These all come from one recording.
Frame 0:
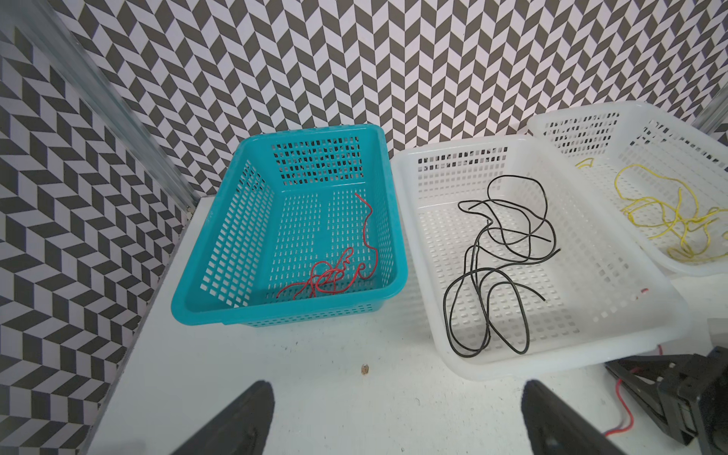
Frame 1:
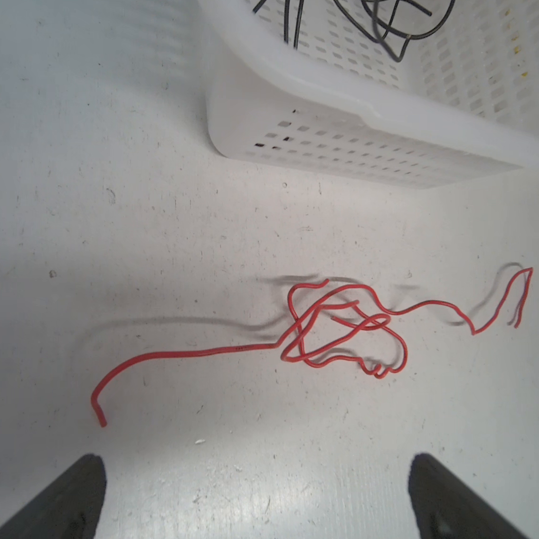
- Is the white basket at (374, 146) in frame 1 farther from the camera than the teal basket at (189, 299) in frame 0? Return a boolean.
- false
